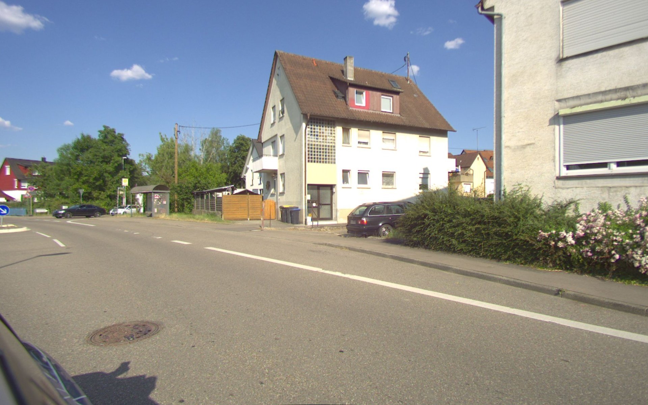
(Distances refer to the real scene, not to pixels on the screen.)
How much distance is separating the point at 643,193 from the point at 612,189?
1.65 ft

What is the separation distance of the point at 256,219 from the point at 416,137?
1285 cm

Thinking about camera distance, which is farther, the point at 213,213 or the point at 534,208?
the point at 213,213

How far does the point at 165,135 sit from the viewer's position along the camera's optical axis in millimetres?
61697

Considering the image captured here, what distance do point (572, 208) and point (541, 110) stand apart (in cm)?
243

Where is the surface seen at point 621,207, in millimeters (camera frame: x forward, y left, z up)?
(5936, -5340, -97)

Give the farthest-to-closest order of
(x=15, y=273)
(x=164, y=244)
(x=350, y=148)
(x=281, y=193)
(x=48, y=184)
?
(x=48, y=184), (x=281, y=193), (x=350, y=148), (x=164, y=244), (x=15, y=273)

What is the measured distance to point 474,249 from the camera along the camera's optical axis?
820 cm

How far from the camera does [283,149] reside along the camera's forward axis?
2441 centimetres

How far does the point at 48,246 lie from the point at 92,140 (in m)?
45.6

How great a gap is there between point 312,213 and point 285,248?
793cm

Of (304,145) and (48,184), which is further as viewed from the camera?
(48,184)

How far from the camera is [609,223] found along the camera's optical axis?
19.6ft

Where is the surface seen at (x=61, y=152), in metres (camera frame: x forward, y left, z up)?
(45.52, 34.76, 6.45)

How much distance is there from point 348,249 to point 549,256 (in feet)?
15.9

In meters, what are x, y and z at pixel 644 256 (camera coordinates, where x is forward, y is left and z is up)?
(5.35, -5.16, -0.85)

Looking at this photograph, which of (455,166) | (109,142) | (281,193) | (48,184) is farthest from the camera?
(109,142)

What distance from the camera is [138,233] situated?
1553 cm

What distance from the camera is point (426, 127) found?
2496 cm

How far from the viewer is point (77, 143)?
154 ft

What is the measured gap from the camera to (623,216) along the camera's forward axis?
6.00 m

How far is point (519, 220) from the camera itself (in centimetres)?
735

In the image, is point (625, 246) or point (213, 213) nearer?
point (625, 246)
